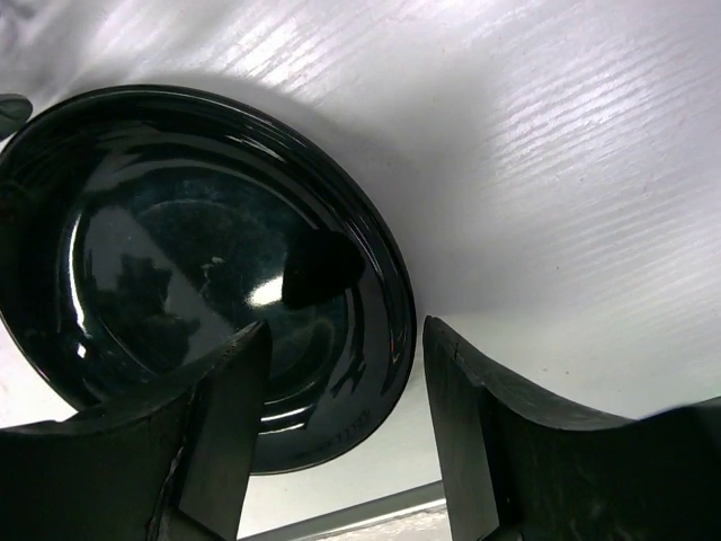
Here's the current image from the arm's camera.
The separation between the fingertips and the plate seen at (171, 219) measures 6.9 cm.
